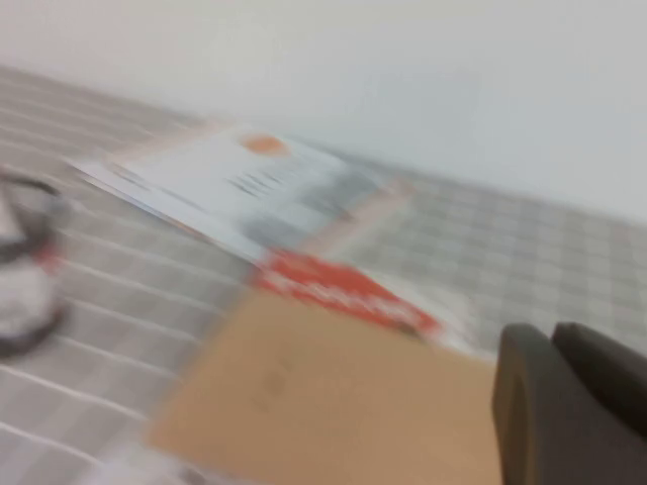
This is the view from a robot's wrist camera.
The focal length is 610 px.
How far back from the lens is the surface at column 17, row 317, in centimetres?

Approximately 37.8cm.

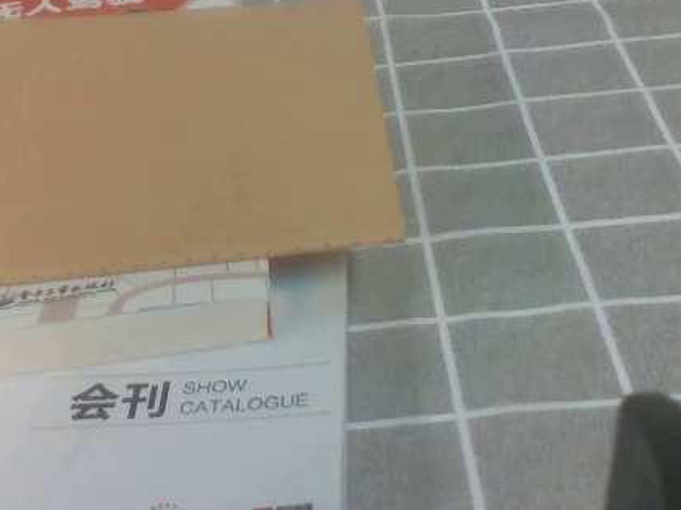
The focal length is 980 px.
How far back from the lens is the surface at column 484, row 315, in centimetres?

Approximately 29.4cm.

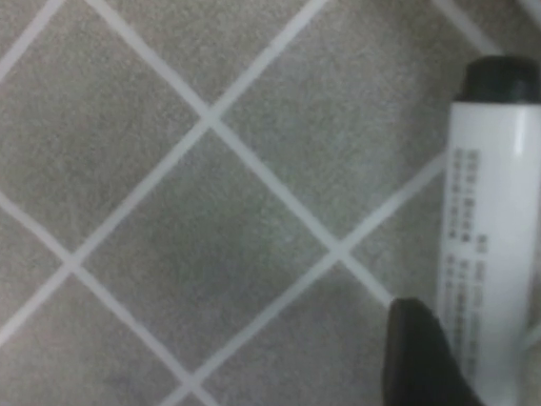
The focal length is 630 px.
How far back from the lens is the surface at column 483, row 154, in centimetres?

Approximately 11.0cm.

